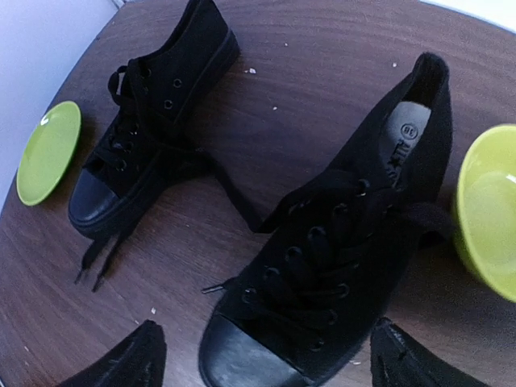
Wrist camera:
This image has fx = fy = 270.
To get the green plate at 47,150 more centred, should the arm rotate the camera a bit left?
yes
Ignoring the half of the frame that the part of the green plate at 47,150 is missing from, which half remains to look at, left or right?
left
